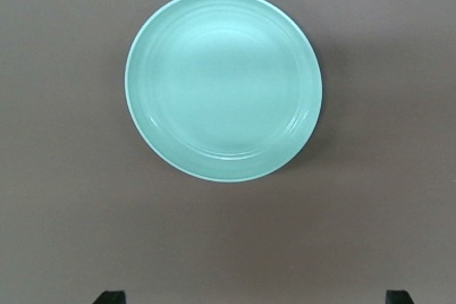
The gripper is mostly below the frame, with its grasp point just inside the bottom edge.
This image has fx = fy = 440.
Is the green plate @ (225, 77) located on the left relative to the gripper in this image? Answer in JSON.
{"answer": true}
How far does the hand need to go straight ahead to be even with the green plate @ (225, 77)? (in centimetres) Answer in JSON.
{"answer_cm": 30.2}
